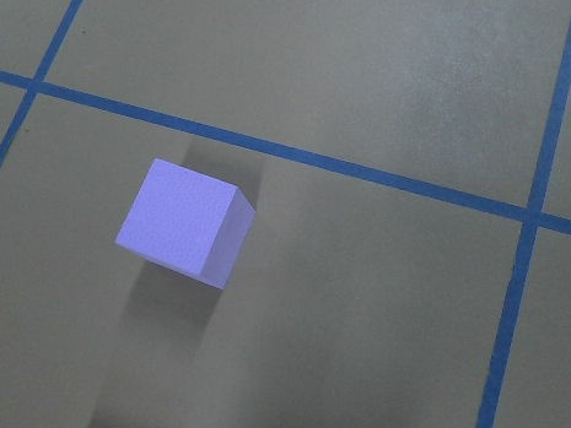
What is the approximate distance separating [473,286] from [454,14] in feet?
0.696

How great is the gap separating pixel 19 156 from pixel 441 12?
35.6 centimetres

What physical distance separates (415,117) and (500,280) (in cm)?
13.2

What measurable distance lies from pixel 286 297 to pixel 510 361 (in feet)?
0.498

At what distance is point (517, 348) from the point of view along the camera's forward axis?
368mm

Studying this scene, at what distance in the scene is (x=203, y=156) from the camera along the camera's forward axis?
0.435 metres

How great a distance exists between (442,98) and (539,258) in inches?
5.26

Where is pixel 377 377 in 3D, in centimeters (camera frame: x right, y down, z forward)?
(6.1, 10.7, 37.7)

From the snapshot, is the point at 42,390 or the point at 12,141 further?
the point at 12,141

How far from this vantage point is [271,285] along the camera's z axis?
0.402 meters

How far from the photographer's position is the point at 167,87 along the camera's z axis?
17.93 inches

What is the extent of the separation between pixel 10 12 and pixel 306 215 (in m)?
0.326

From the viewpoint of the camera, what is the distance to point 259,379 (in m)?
0.387

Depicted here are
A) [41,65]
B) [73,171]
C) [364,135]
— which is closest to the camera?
[364,135]

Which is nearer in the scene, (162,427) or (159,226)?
(159,226)

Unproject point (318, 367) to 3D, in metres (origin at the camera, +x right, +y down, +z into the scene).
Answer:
(0.022, 0.103, 0.384)

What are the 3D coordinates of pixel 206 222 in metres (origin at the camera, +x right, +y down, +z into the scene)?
(-0.049, 0.005, 0.357)

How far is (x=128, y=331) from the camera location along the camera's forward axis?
0.409 meters

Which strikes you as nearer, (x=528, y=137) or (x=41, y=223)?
(x=528, y=137)

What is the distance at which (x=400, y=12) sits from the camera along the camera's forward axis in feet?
1.450

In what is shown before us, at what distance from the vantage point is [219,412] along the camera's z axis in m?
0.385

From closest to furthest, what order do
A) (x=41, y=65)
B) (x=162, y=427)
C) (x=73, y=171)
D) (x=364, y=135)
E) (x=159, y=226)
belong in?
(x=159, y=226) → (x=162, y=427) → (x=364, y=135) → (x=73, y=171) → (x=41, y=65)

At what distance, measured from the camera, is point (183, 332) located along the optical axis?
40.3 centimetres
